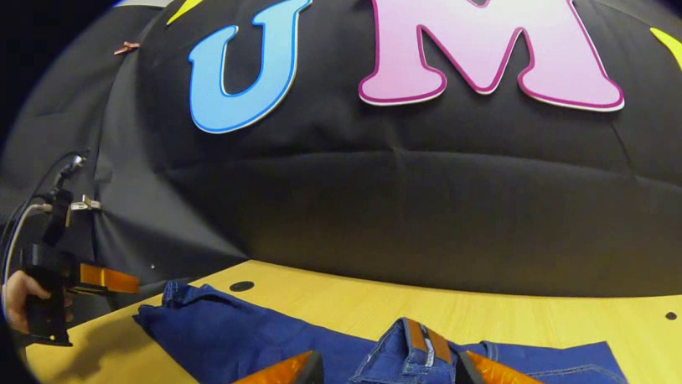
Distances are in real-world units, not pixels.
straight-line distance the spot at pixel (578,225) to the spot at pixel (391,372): 32.7 cm
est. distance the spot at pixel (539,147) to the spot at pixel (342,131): 28.1 cm
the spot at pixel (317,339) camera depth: 27.4 cm
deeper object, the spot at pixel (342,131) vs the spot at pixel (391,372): the spot at pixel (342,131)
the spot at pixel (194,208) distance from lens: 65.3 cm
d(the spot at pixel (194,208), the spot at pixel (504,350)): 74.3 cm
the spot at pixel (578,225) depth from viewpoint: 26.1 cm
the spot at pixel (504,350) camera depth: 19.2 cm
